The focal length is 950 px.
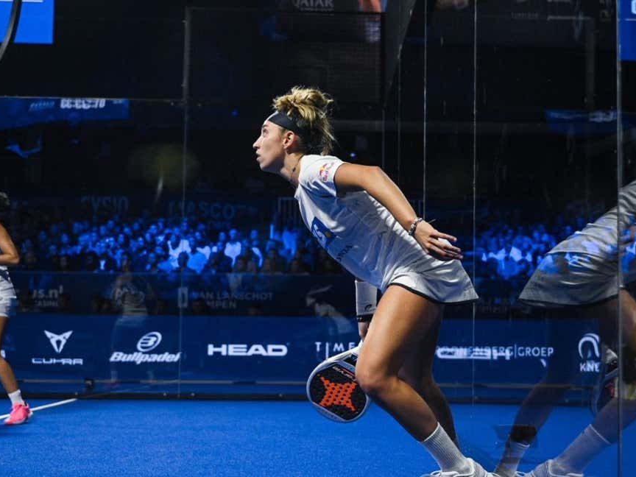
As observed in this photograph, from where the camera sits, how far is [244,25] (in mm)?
7667

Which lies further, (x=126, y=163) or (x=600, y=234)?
(x=126, y=163)

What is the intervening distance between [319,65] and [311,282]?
1.75 m

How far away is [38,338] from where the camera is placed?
7.51m

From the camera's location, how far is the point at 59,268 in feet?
25.6

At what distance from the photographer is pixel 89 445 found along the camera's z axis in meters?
4.55

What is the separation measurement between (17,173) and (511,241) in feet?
17.3

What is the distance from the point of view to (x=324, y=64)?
25.0ft

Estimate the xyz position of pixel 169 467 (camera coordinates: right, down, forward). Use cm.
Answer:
(-61, 93, 386)

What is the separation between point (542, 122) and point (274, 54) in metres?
5.16

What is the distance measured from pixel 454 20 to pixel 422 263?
150 centimetres

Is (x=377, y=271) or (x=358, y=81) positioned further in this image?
(x=358, y=81)

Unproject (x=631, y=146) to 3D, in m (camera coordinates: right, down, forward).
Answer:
(0.64, -0.19, 1.95)

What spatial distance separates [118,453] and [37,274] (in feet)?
12.0

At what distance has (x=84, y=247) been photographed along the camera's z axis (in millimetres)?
7974

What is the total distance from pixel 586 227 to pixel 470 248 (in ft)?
4.92

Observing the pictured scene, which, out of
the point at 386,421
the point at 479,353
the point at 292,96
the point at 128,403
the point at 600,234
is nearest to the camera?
the point at 600,234

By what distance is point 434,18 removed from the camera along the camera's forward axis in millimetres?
4477

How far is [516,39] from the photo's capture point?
3004mm

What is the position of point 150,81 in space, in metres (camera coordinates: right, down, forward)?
(-1.37, -1.28, 7.72)

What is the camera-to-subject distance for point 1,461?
12.8 feet

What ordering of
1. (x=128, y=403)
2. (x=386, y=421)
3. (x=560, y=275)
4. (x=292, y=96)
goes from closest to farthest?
(x=560, y=275) < (x=292, y=96) < (x=386, y=421) < (x=128, y=403)
